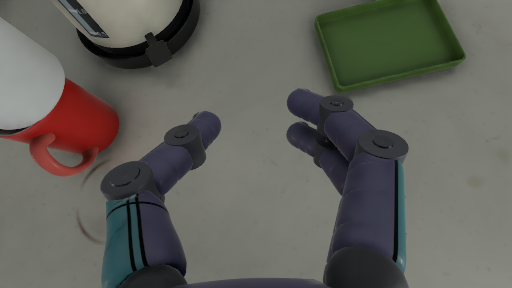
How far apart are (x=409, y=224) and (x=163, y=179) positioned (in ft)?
0.876

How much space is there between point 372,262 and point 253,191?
0.237 metres

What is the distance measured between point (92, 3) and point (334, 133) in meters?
0.299

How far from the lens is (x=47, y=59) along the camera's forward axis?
206mm

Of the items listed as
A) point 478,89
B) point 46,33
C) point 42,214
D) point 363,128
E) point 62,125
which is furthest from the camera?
point 46,33

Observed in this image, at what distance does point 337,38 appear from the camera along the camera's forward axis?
30.5 centimetres

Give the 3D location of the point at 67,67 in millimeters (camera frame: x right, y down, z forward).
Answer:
(-281, -114, 345)

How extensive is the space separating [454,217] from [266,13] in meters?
0.336

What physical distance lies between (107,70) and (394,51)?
0.391m

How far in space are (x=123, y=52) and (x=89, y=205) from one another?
0.203 m

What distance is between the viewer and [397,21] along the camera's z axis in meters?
0.301

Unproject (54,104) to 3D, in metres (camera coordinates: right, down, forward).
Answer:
(-0.185, -0.036, 0.214)

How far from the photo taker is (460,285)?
0.225 meters

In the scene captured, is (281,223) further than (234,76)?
No

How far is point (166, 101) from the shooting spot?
31.2 centimetres

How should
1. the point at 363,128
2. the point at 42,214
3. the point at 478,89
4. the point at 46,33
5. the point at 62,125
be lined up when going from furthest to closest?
the point at 46,33 → the point at 42,214 → the point at 478,89 → the point at 62,125 → the point at 363,128

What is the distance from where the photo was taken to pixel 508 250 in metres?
0.228

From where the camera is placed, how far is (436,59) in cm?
28.2

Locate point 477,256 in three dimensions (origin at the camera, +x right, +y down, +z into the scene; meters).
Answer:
(0.219, 0.111, 0.230)

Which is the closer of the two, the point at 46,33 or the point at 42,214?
the point at 42,214

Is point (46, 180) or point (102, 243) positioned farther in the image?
point (46, 180)

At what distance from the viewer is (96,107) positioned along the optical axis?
0.270 m

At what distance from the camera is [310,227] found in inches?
9.97
